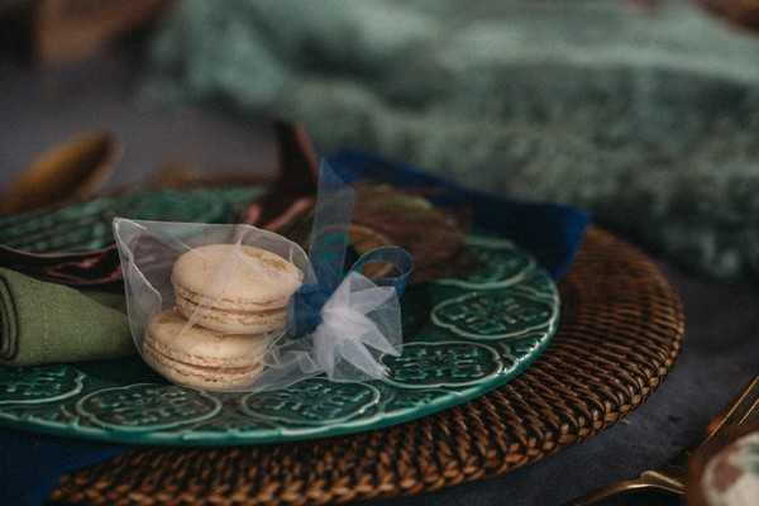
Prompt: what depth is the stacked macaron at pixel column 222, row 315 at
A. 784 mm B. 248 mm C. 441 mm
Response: C

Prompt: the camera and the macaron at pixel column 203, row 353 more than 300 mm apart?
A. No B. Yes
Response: B

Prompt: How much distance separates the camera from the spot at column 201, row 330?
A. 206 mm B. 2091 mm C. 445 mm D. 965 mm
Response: C

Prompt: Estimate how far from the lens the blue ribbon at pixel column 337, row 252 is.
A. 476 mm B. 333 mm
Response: A

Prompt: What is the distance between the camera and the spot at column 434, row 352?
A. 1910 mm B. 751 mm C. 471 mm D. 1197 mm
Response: C

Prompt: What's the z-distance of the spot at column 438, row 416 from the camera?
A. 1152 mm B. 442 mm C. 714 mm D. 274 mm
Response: B

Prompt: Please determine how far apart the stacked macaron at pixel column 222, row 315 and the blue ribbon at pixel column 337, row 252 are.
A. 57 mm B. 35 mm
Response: A

